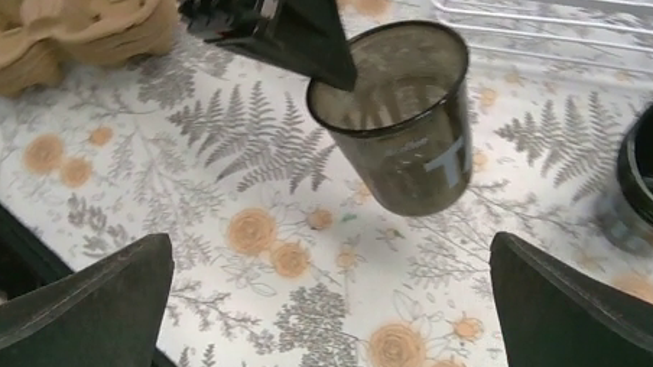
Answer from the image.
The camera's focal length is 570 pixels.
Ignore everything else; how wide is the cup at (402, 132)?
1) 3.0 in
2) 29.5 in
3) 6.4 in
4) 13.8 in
1)
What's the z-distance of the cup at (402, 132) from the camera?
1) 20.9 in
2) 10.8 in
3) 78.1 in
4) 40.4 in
2)
